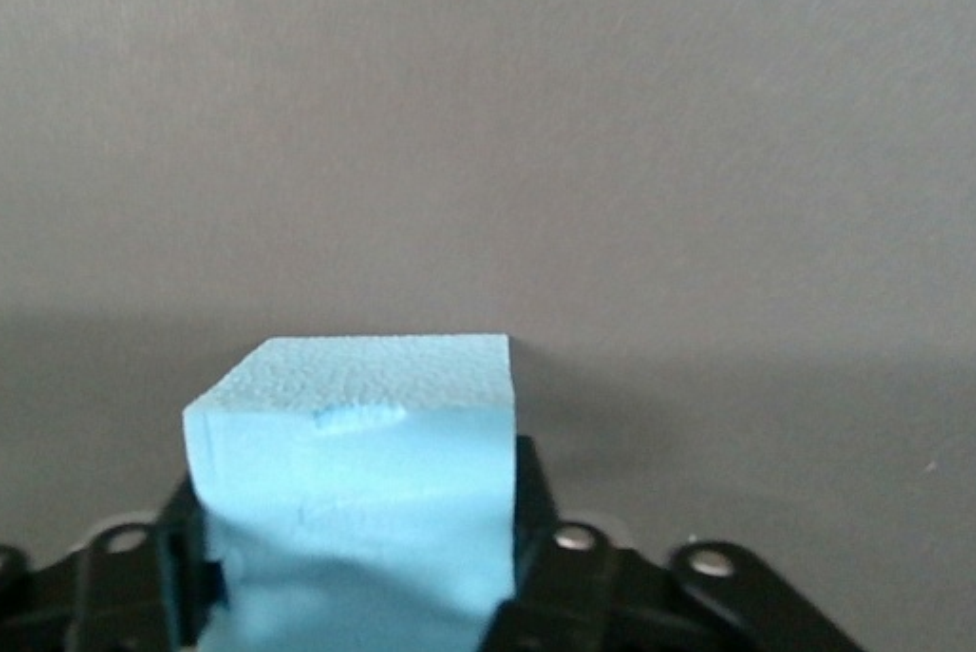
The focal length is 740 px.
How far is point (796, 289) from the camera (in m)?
0.17
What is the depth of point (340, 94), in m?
0.18
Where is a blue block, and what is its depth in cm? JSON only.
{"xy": [350, 459], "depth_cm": 12.6}
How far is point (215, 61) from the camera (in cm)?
18.2
